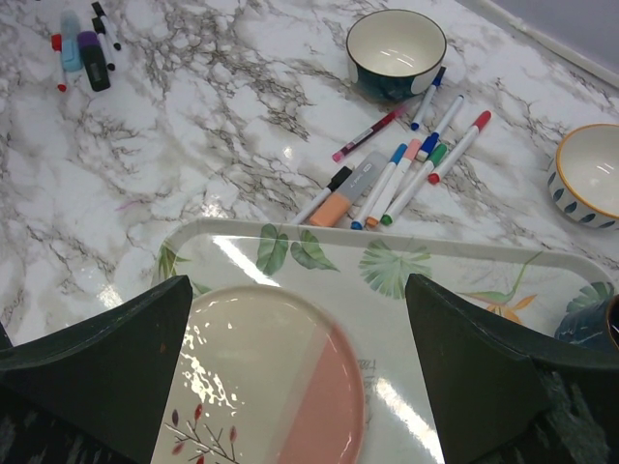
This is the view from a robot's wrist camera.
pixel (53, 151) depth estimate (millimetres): 469
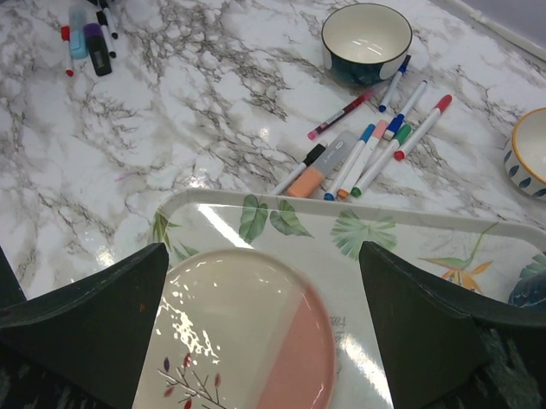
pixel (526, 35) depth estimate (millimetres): 497
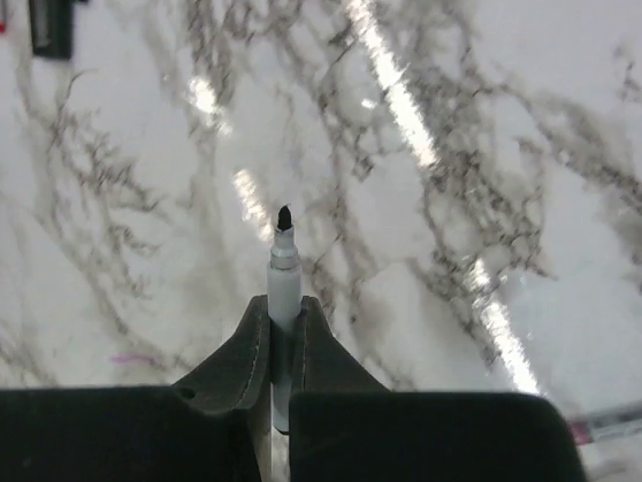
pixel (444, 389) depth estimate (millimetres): 247
